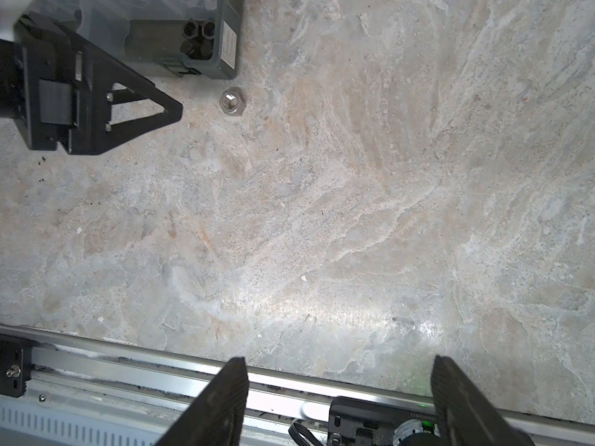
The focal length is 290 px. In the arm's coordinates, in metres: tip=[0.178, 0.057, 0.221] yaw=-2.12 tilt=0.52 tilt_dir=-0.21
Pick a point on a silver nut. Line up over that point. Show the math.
Silver nut: pixel (232, 101)
Where the gripper would land: (373, 265)
Error right in the picture ≈ -0.160 m
Error up in the picture ≈ 0.173 m
Picture right, in the arm's axes = (cos(yaw), sin(yaw)) = (cos(-2.12), sin(-2.12)) = (-0.522, -0.853)
Picture up, in the arm's axes = (-sin(yaw), cos(yaw)) = (0.853, -0.522)
Move = error right · picture right + error up · picture up = -0.160 · (-0.522, -0.853) + 0.173 · (0.853, -0.522) = (0.231, 0.046) m
Goal = tip + move = (0.178, 0.057) + (0.231, 0.046) = (0.409, 0.103) m
Length of the move = √(0.231² + 0.046²) = 0.236 m
Lined up before moving (within 0.02 m)? 0.236 ≥ 0.02, so no
